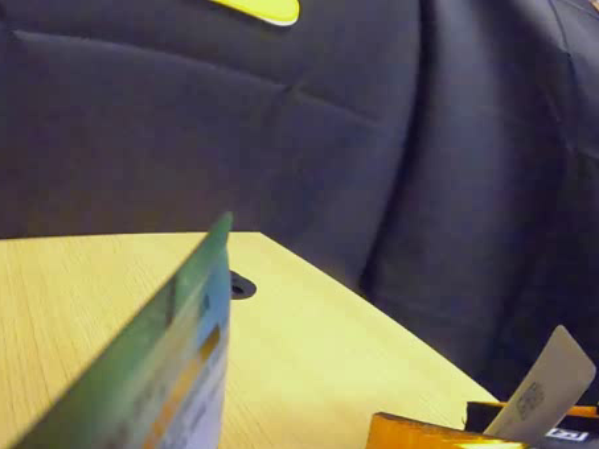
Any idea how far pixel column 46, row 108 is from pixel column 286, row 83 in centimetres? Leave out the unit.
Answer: 26.0
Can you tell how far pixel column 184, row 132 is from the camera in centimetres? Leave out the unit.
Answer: 41.1
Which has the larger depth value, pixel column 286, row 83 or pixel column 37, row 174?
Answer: pixel column 286, row 83
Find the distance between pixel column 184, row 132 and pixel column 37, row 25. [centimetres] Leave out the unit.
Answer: 18.6
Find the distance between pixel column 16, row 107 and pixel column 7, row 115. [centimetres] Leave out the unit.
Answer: 1.1
